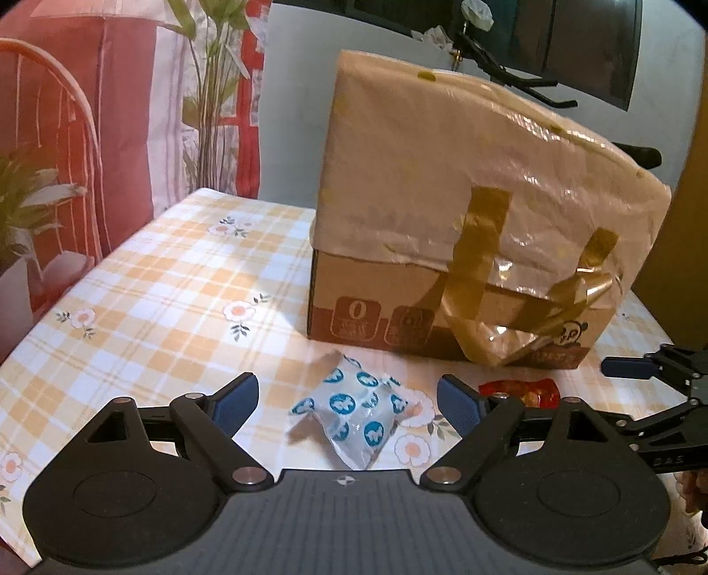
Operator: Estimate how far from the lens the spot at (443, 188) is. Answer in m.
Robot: 0.19
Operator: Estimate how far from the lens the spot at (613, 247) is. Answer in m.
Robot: 0.20
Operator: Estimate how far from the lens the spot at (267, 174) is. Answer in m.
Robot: 1.09
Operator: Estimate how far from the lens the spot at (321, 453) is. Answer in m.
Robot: 0.20
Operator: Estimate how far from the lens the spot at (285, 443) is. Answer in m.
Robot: 0.20
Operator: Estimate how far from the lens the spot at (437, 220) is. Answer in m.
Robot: 0.21
